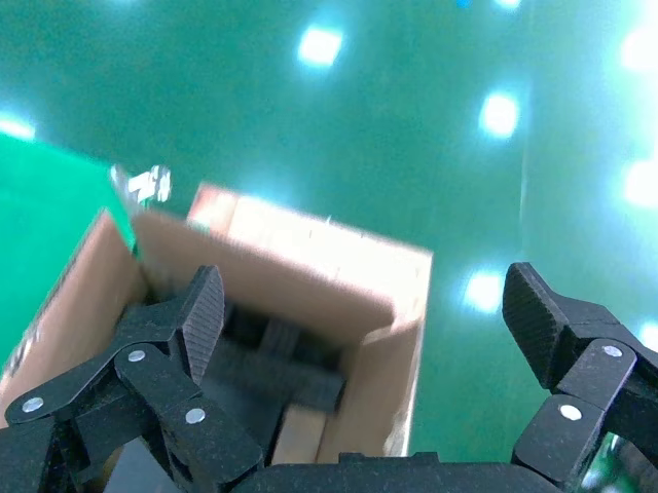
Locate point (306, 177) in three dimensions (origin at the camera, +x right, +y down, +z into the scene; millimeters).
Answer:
(-24, -77, 500)

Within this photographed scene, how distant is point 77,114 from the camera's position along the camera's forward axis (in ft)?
1.535

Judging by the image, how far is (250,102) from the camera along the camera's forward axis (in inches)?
20.09

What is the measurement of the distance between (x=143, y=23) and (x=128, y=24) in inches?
0.65

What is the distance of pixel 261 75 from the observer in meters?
0.524

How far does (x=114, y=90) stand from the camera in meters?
0.483

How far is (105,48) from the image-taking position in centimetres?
49.2

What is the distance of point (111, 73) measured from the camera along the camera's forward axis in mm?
488

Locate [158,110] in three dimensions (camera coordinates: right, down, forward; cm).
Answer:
(-18.4, -14.7, 48.7)

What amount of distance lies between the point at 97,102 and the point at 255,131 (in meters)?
0.167

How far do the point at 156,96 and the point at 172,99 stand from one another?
0.053 ft

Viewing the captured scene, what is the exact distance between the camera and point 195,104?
1.630 feet

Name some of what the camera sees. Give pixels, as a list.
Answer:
- carton (247,266)
- cardboard box (297,437)

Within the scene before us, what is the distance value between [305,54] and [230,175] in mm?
182

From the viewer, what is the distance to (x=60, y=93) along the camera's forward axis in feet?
1.543
